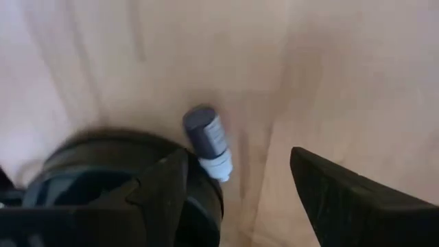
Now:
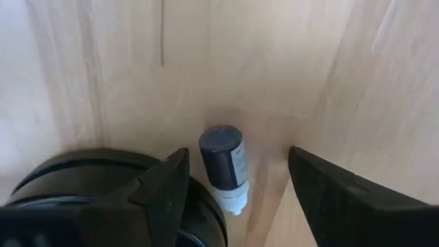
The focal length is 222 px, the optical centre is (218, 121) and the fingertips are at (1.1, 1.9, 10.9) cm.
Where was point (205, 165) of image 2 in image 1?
[190, 138]
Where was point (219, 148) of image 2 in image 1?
[196, 125]
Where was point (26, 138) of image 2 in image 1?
[45, 127]
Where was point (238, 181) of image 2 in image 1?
[217, 151]
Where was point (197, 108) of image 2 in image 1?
[178, 92]
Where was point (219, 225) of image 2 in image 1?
[213, 189]
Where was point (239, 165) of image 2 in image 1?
[216, 136]
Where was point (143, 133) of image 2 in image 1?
[137, 115]
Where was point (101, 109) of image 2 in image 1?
[101, 100]
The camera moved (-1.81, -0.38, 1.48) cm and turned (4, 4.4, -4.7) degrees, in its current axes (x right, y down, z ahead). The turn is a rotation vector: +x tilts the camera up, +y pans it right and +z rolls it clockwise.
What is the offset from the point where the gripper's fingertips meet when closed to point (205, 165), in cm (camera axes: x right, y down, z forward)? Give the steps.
In image 1: (190, 138)
Lens distortion: small
Without the rotation = (190, 138) rotated by (-4, -4.4, 4.7) degrees = (170, 151)
Disparity in x = 170 − 205 = -35 px
Pixels from centre = 170 − 218 = -48 px
Depth = (focal length × move right − pixels from centre × move ahead) ÷ disparity = (222 × (-1.81) − (-48) × 1.48) ÷ (-35) = (-401.82 − (-71.04)) ÷ (-35) = -330.78 ÷ (-35) = 9.5 cm
Right of the camera = (x − centre x) × depth ÷ focal length = (205 − 218) × 9.5 ÷ 222 = -0.6 cm
Down from the camera = (y − centre y) × depth ÷ focal length = (165 − 121) × 9.5 ÷ 222 = 1.9 cm
From the fingertips = (right, down, depth) − fingertips = (-0.6, 1.9, 9.5) − (1.1, 1.9, 10.9) = (-1.7, 0.0, -1.4) cm
If I closed now, would that point be between the fingertips? yes
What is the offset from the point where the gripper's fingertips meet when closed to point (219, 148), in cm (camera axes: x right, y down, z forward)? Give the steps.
In image 1: (196, 125)
Lens distortion: small
Without the rotation = (196, 125) rotated by (-4, -4.4, 4.7) degrees = (178, 138)
Disparity in x = 178 − 219 = -41 px
Pixels from centre = 178 − 218 = -40 px
Depth = (focal length × move right − pixels from centre × move ahead) ÷ disparity = (222 × (-1.81) − (-40) × 1.48) ÷ (-41) = (-401.82 − (-59.2)) ÷ (-41) = -342.62 ÷ (-41) = 8.4 cm
Right of the camera = (x − centre x) × depth ÷ focal length = (219 − 218) × 8.4 ÷ 222 = 0.0 cm
Down from the camera = (y − centre y) × depth ÷ focal length = (148 − 121) × 8.4 ÷ 222 = 1.0 cm
From the fingertips = (right, down, depth) − fingertips = (0.0, 1.0, 8.4) − (1.1, 1.9, 10.9) = (-1.1, -0.9, -2.5) cm
If I closed now, would that point be between the fingertips? maybe
